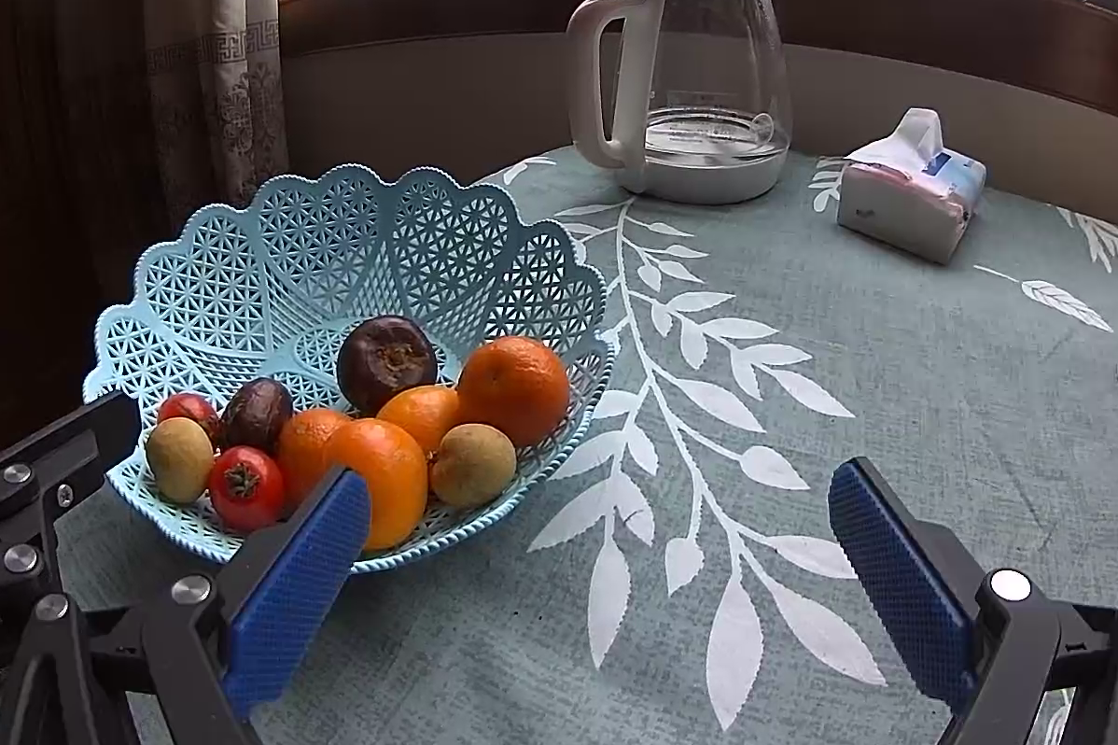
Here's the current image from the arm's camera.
**Question:** If a vertical crop line were drawn between the tissue pack and the brown round fruit @ (384,358), which side, left or right, should you keep to retain the tissue pack?
1) left
2) right
**Answer:** 2

**Question:** Which side of the photo is the tissue pack not on, left or right?
1) right
2) left
**Answer:** 2

**Question:** Adding atmospheric haze in post, where far objects fade toward gray, which of the tissue pack or the brown round fruit @ (384,358) would keep more of its original color?
1) the brown round fruit
2) the tissue pack
**Answer:** 1

**Question:** Of two statements, 'the light blue lattice basket @ (259,290) is left of the centre' and 'the light blue lattice basket @ (259,290) is right of the centre', which is false, the first or the second?
1) the first
2) the second
**Answer:** 2

**Question:** To fill a windowsill from end to end, which would you need a smaller number of, the tissue pack or the tan fruit @ (472,468)?
1) the tissue pack
2) the tan fruit
**Answer:** 1

**Question:** If the arm drove the camera straight at either of the tissue pack or the tan fruit @ (472,468) at the same speed, which would leave less time to stop before impact?
1) the tan fruit
2) the tissue pack
**Answer:** 1

